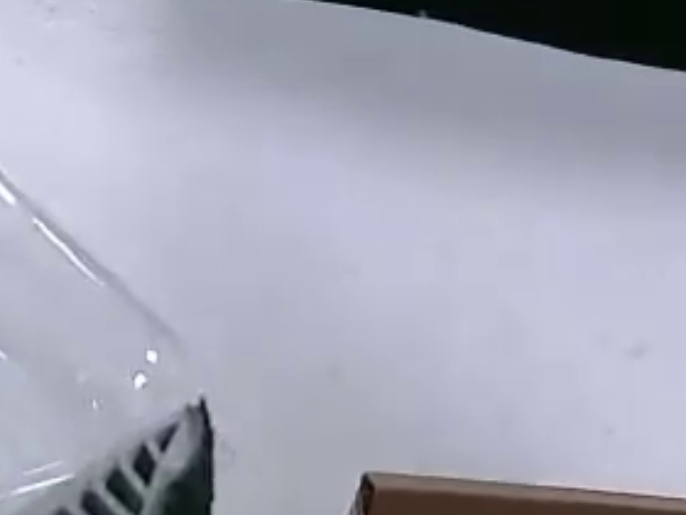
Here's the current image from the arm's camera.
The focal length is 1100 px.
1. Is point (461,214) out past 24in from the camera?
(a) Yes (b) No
(b) No
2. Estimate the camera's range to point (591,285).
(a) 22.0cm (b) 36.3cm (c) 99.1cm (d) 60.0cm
(b) 36.3cm
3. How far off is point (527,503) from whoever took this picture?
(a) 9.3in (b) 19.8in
(a) 9.3in
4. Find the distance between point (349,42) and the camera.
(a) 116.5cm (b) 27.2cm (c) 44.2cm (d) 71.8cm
(c) 44.2cm
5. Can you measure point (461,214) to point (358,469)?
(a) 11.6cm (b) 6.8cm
(a) 11.6cm
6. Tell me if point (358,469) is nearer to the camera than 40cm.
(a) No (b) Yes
(b) Yes
